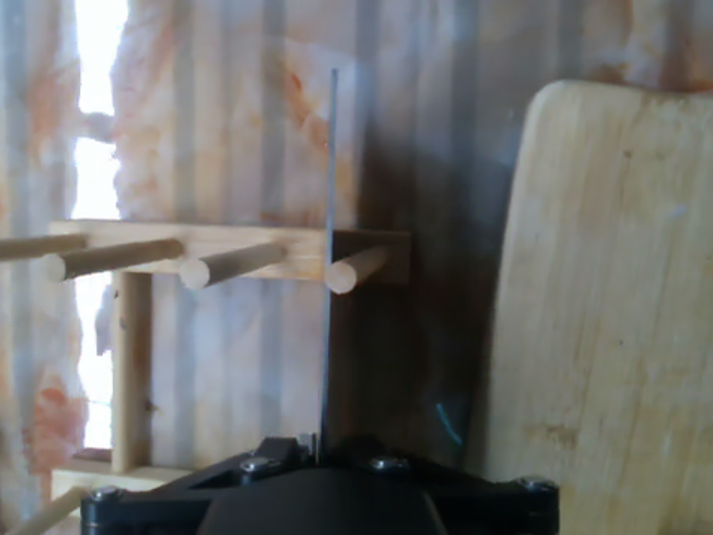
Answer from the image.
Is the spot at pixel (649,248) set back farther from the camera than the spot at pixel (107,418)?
nope
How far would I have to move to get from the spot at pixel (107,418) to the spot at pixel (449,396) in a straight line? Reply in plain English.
A straight line from the spot at pixel (107,418) to the spot at pixel (449,396) would be 15.6 centimetres long.
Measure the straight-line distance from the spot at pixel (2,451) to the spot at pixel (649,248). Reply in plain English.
The spot at pixel (2,451) and the spot at pixel (649,248) sit about 29.8 centimetres from each other.
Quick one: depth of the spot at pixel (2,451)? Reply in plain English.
The distance between the lens and the spot at pixel (2,451) is 31.6 centimetres.
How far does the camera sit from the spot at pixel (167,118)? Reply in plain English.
The spot at pixel (167,118) is at a depth of 29.0 centimetres.
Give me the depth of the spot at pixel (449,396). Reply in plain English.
The spot at pixel (449,396) sits 28.4 centimetres from the camera.
